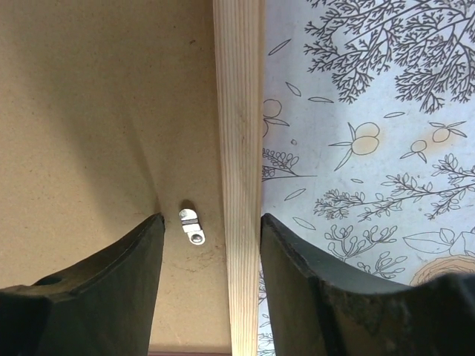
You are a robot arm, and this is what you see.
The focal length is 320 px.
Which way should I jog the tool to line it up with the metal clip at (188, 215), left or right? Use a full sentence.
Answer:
The metal clip at (188, 215) is positioned to the gripper's left.
